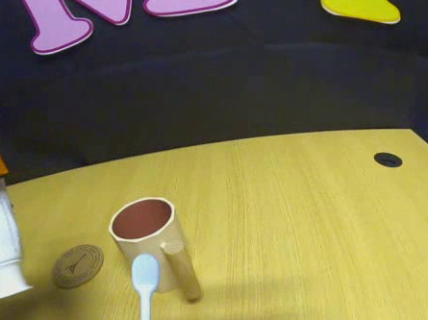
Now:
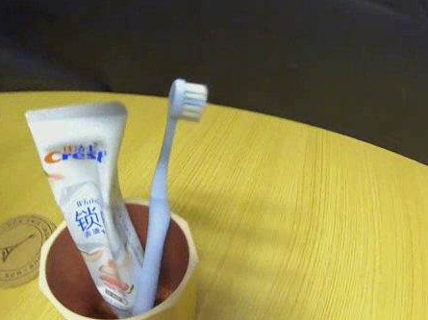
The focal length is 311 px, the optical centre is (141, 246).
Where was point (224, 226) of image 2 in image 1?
[192, 210]
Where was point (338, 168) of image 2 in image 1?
[246, 160]
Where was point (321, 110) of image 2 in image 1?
[224, 131]
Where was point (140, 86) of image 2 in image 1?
[108, 155]
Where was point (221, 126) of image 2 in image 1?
[170, 162]
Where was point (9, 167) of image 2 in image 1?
[45, 227]
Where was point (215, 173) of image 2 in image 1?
[177, 188]
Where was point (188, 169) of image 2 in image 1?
[158, 195]
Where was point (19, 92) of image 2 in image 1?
[23, 182]
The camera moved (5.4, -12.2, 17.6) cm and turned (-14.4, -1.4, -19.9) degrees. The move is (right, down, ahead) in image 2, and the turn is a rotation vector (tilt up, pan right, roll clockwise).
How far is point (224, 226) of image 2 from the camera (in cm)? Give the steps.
Match in image 1: (192, 210)
Lens distortion: too large to triangulate
Depth ≈ 25.9 cm
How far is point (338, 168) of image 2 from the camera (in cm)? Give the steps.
Match in image 1: (246, 160)
Lens distortion: too large to triangulate
Depth ≈ 28.5 cm
